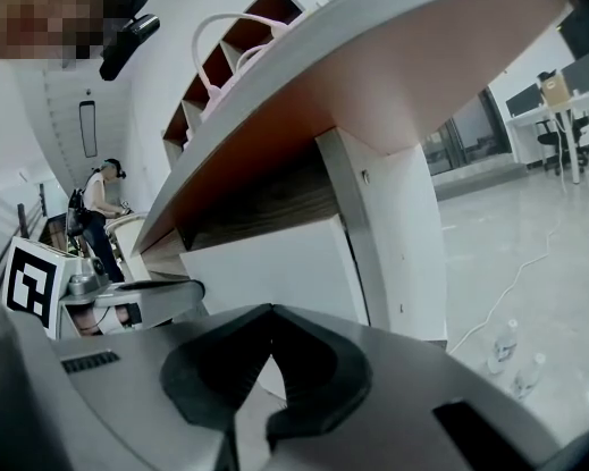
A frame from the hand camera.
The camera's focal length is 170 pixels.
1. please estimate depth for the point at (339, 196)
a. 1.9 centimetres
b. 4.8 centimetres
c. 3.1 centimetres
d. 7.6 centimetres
d.
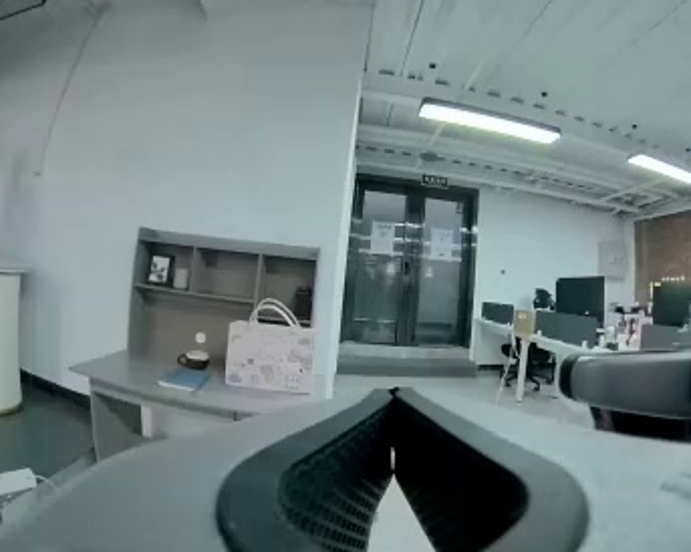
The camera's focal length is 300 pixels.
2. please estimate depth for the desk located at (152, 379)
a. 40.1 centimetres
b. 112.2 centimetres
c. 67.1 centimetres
b.
